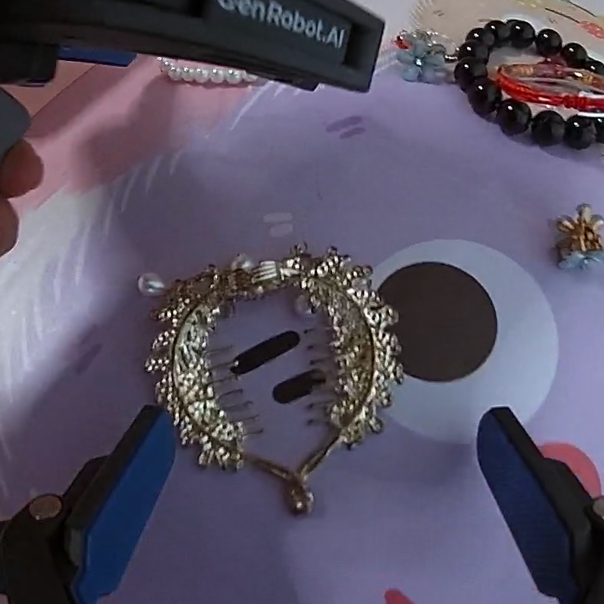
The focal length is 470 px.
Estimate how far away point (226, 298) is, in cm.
13.8
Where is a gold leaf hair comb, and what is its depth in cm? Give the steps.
Pixel: (276, 356)
Edges: (218, 465), (328, 250)
Apparent size = sqrt((328 - 218)**2 + (465 - 250)**2) = 242 px
True size ~ 7.2 cm
Depth = focal length * true size / apparent size = 470 * 7.2 / 242 = 14.0 cm
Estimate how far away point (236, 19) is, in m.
0.07
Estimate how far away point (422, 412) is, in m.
0.13
